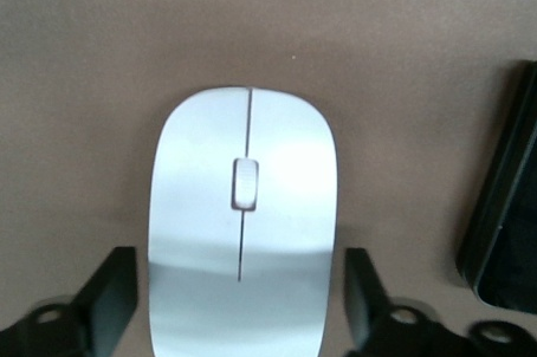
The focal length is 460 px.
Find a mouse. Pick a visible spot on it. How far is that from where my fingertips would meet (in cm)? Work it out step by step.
Where the fingertips would meet: at (239, 284), depth ≈ 16.4 cm
Mouse: at (245, 192), depth ≈ 13.3 cm
Forward = object depth − fingertip depth = 13.3 − 16.4 = -3.1 cm
Right of the fingertips ≈ 0.4 cm
Down from the fingertips ≈ -3.9 cm
Straight-line distance = √(forward² + right² + down²) = √((-3.1)² + 0.4² + (-3.9)²) = 5.0 cm
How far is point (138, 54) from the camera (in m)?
0.15
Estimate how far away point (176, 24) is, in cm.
14.4
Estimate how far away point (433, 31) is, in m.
0.14
